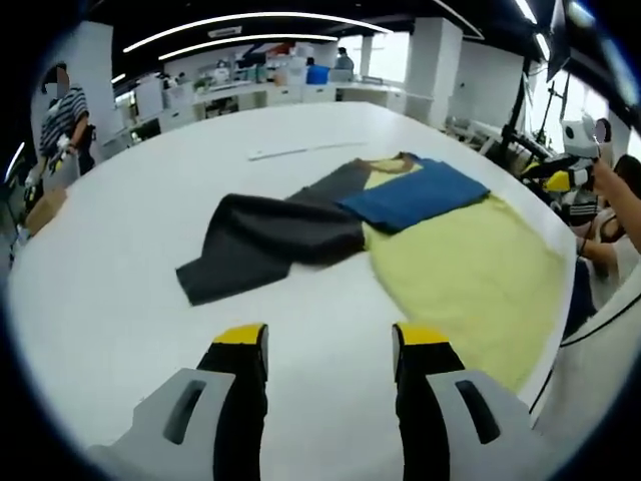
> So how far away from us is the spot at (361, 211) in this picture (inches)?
10.4
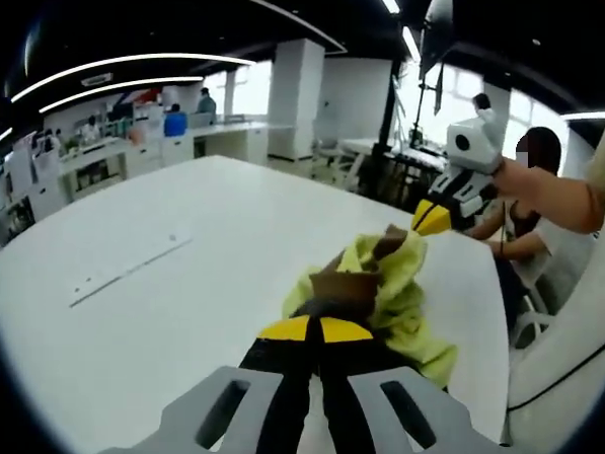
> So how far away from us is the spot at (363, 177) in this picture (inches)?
81.9
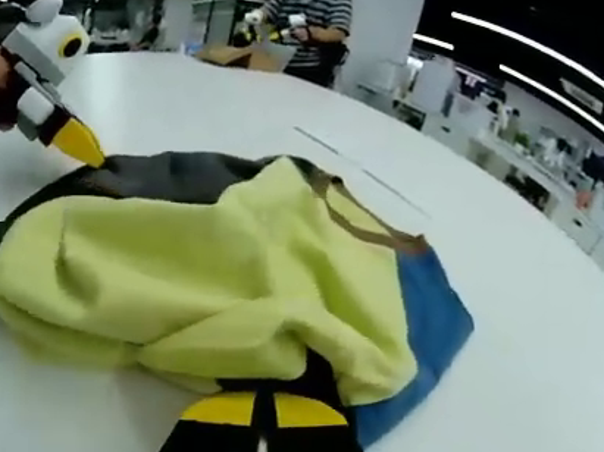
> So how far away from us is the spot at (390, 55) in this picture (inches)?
104.7
